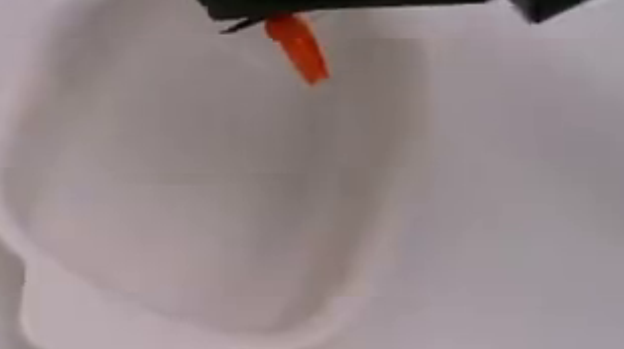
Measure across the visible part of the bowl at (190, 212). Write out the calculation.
Actual size: about 14.0 cm
Opposite edges: (14, 86), (369, 271)
Size in the image = sqrt((369 - 14)^2 + (271 - 86)^2) = 400 px
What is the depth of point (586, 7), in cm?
46.4
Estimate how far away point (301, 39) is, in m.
0.244
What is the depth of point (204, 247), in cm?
30.2
